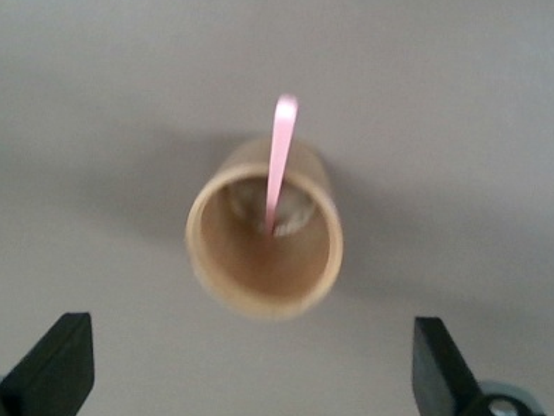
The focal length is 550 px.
A shout from the camera bounces off each object. Which of the tan wooden cup @ [264, 241] or the chopstick @ [278, 160] sends its echo back quicker?
the chopstick

If you spun the picture half a turn, which of the tan wooden cup @ [264, 241] or the chopstick @ [278, 160] would sit lower in the frame?
the chopstick

